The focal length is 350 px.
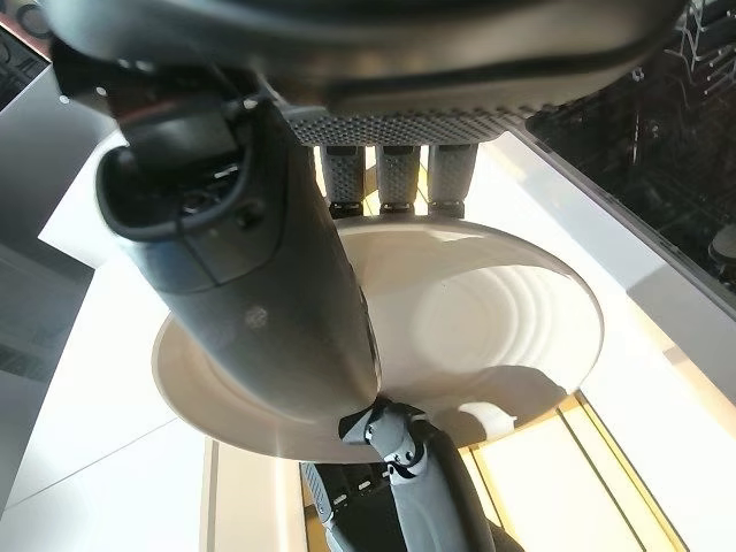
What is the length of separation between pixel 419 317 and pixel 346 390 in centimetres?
8.5

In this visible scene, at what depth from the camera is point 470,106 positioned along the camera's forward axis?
0.201 ft

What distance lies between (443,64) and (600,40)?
0.021 metres

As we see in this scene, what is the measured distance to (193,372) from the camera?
6.08 inches

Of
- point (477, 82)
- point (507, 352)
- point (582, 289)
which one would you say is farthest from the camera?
point (507, 352)

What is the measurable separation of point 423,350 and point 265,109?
16.0 cm

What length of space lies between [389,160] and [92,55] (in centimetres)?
8.3

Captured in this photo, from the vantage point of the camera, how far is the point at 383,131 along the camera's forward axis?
0.255 ft

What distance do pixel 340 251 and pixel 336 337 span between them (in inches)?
0.76

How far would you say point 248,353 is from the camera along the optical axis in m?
0.070

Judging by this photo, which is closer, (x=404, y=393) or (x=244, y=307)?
(x=244, y=307)

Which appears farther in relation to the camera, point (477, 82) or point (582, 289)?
point (582, 289)

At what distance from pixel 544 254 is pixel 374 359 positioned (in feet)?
0.236

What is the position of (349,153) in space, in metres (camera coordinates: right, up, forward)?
(-0.006, 0.044, 0.114)

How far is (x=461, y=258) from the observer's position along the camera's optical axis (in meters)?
0.133

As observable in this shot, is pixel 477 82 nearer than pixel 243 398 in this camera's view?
Yes

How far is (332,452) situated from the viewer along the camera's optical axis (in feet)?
0.775

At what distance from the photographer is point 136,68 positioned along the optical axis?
0.049 metres

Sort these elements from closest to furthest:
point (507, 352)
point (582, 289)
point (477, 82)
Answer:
point (477, 82) → point (582, 289) → point (507, 352)

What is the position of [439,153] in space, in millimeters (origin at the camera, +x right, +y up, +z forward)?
(23, 43, 111)

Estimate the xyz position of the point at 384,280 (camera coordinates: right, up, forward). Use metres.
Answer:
(0.007, 0.003, 0.141)

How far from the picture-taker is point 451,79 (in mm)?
54

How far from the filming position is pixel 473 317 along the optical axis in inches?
6.85
